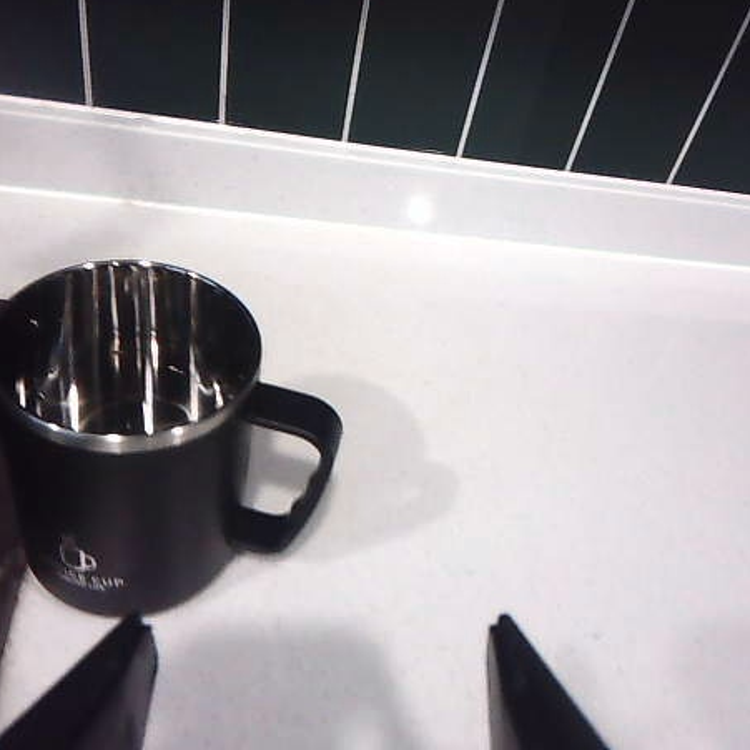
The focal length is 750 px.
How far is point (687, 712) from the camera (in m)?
0.306
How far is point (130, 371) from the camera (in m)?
0.290
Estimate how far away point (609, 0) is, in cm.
44.5
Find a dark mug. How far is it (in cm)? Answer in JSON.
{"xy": [123, 363], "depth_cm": 28.8}
